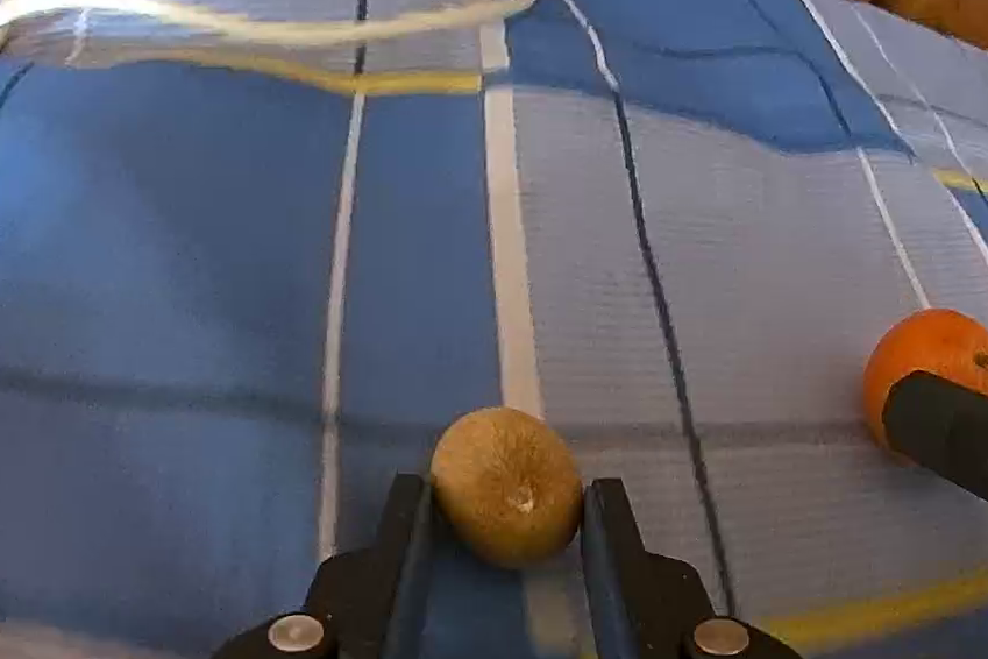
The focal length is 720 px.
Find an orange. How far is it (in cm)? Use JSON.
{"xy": [935, 341], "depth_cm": 14.0}
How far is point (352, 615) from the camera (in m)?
0.082
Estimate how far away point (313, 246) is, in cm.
15.8
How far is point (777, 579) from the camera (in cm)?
12.9
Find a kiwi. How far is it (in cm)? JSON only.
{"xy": [506, 487], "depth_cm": 10.9}
